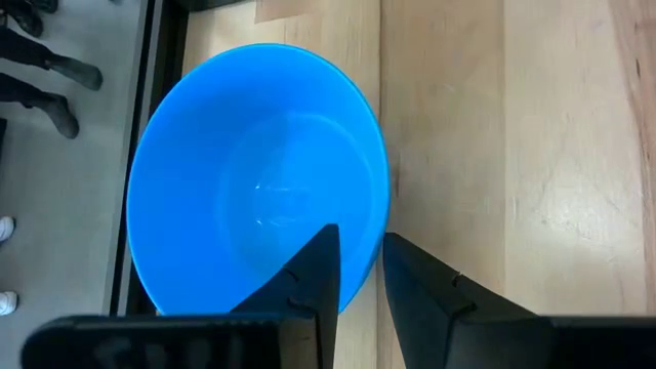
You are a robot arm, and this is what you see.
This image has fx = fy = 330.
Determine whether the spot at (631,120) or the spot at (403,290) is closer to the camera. The spot at (403,290).
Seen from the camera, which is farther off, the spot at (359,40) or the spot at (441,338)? The spot at (359,40).
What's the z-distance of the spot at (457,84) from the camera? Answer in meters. Roughly 0.146 meters.
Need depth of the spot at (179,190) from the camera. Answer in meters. Roughly 0.165 meters.
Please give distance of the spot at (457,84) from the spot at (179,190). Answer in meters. Roughly 0.141 meters.
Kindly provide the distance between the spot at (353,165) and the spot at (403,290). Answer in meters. Roughly 0.082 meters.
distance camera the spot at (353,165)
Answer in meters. Roughly 0.157 meters.
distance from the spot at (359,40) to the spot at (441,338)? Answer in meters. Roughly 0.145 meters.
